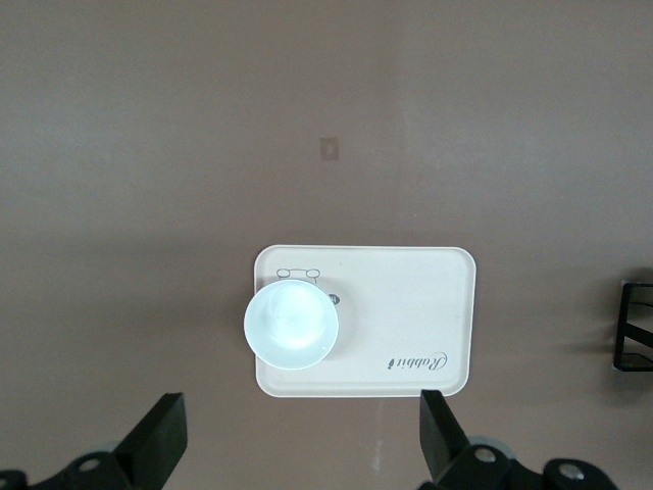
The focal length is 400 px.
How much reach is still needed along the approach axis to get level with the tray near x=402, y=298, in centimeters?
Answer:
Approximately 39.2 cm.
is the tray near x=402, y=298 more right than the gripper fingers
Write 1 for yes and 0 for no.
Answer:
1
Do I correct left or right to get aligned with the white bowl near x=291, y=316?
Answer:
Easy: left.
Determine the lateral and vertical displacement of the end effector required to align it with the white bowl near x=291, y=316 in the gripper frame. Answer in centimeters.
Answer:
It's 4.3 cm left and 6.3 cm down.
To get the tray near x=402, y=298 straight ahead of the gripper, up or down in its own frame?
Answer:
It's down.
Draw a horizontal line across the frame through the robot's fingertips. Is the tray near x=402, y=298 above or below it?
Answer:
In the frame, the tray near x=402, y=298 is above the robot's fingertips.
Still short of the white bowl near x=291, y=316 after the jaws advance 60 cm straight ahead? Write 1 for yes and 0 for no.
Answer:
0
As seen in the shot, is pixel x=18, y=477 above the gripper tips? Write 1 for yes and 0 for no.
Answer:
0.
